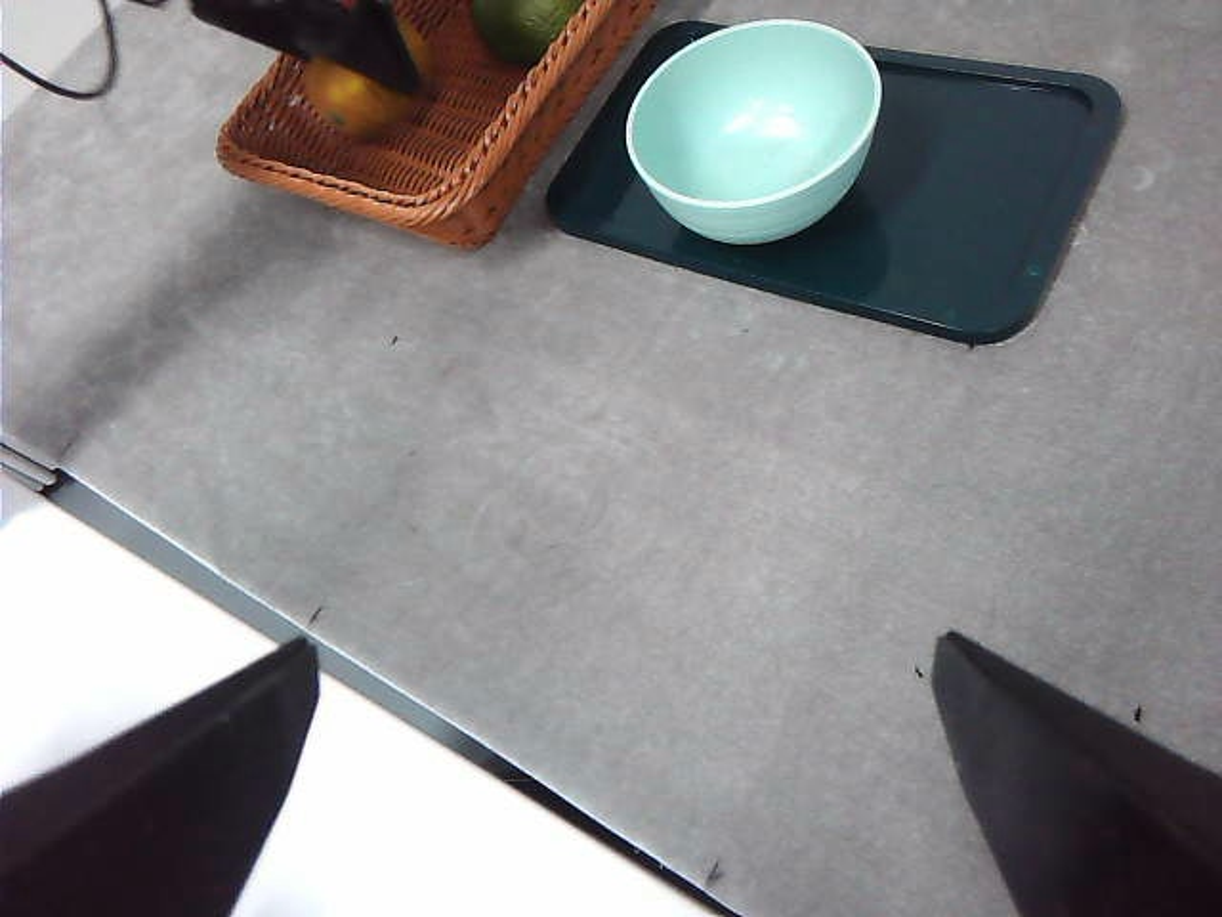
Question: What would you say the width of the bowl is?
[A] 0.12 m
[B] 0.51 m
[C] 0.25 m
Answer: A

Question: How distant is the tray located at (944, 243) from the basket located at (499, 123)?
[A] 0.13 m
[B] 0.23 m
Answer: B

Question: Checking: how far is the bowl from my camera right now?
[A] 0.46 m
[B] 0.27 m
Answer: A

